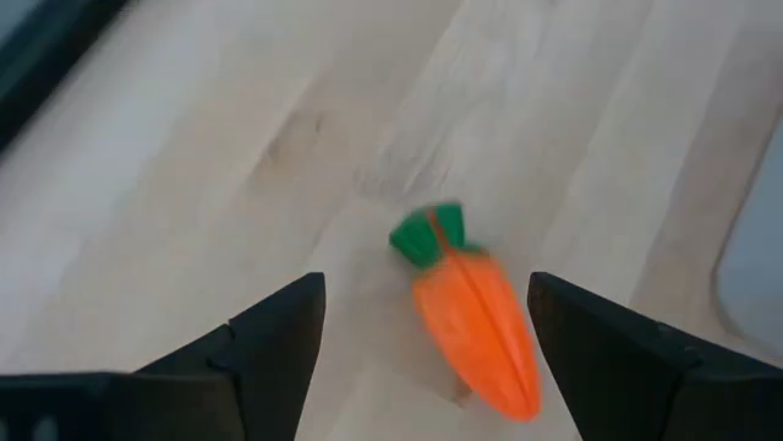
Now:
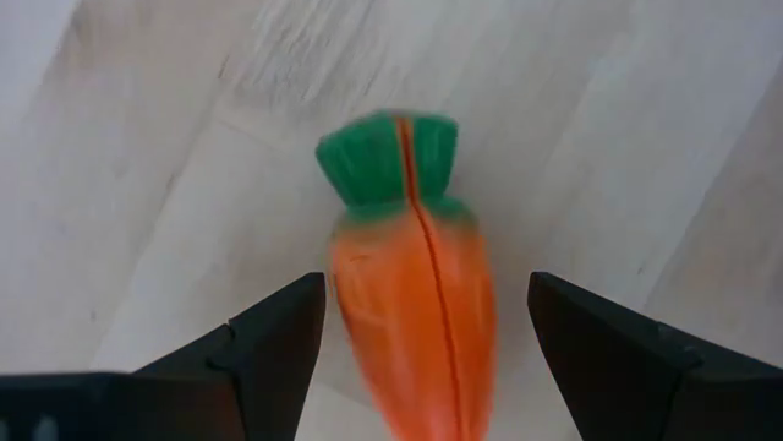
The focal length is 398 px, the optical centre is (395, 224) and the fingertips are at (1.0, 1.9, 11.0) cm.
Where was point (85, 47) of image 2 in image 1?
[274, 163]
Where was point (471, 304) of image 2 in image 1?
[510, 318]
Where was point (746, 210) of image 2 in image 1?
[675, 263]
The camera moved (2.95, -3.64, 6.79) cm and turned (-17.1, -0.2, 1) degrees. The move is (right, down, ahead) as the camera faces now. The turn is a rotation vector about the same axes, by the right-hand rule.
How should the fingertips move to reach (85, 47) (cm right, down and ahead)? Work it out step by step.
Match in image 1: (274, 163)
Lens distortion: small
With the camera's turn undone = (274, 163) rotated by (17.1, 0.2, -1) degrees = (262, 34)
Parallax in x = 262 − 85 = 177 px
Pixels from centre = 262 − 395 = -133 px
Depth = (focal length × move right − pixels from centre × move ahead) / parallax = (398 × 2.95 − (-133) × 6.79) / 177 = (1174.1 − (-903.07)) / 177 = 2077.17 / 177 = 11.7 cm
Right of the camera ≈ -9.3 cm
Down from the camera ≈ -5.3 cm
From the fingertips = (right, down, depth) − fingertips = (-9.3, -5.3, 11.7) − (1.0, 1.9, 11.0) = (-10.3, -7.2, 0.7) cm
Is that point where the fingertips would close? no
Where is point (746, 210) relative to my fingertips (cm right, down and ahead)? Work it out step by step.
Match in image 1: (675, 263)
Lens distortion: small
With the camera's turn undone = (675, 263) rotated by (17.1, 0.2, -1) degrees = (682, 138)
Parallax in y = 138 − 210 = -72 px
Pixels from centre = 138 − 224 = -86 px
Depth = (focal length × move down − pixels from centre × move ahead) / parallax = (398 × (-3.64) − (-86) × 6.79) / (-72) = (-1448.72 − (-583.94)) / (-72) = -864.78 / (-72) = 12.0 cm
Right of the camera ≈ 10.8 cm
Down from the camera ≈ -0.4 cm
From the fingertips = (right, down, depth) − fingertips = (10.8, -0.4, 12.0) − (1.0, 1.9, 11.0) = (9.8, -2.3, 1.0) cm
Is that point where the fingertips would close? no
